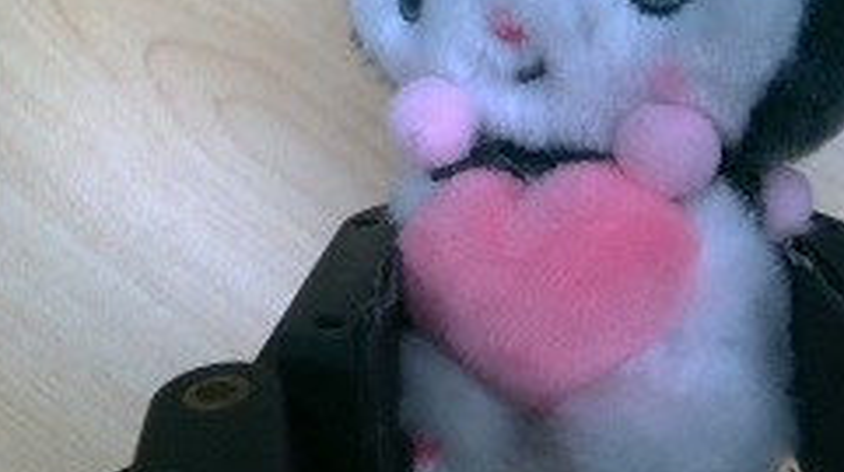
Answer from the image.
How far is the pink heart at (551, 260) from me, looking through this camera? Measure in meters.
Approximately 0.07 m.
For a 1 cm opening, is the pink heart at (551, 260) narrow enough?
Nope.
